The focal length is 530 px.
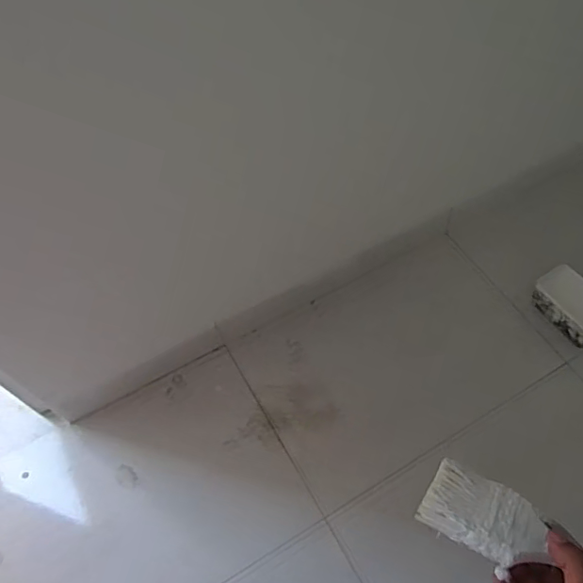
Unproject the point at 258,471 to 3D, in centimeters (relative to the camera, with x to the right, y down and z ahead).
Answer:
(-4.7, 29.2, 85.1)

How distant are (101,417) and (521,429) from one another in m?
0.701

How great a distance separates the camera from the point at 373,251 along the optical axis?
1.014 metres

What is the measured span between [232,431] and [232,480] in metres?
0.080

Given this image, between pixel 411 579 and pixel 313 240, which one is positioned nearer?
pixel 411 579

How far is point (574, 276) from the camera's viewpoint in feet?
2.914

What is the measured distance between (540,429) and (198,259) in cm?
64.1

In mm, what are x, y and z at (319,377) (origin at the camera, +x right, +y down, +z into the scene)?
(55, 154, 925)

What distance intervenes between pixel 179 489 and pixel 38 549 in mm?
217

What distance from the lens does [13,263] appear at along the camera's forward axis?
2.613ft

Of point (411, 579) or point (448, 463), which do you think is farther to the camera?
point (411, 579)

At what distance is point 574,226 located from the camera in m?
1.471

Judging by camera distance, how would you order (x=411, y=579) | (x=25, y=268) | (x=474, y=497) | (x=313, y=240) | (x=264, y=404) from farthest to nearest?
1. (x=313, y=240)
2. (x=264, y=404)
3. (x=25, y=268)
4. (x=411, y=579)
5. (x=474, y=497)

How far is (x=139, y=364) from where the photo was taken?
95.2cm

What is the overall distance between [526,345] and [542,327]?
0.145 ft

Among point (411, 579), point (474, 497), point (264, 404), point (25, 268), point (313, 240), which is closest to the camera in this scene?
point (474, 497)

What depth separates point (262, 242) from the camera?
3.226 ft

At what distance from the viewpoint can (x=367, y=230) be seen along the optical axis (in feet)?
3.304

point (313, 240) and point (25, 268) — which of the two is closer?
point (25, 268)

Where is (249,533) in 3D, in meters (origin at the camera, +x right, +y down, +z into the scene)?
(-0.059, 0.370, 0.797)

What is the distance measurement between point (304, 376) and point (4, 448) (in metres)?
0.499

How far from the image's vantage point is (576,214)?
146.3 centimetres

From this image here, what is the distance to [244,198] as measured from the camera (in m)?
0.940
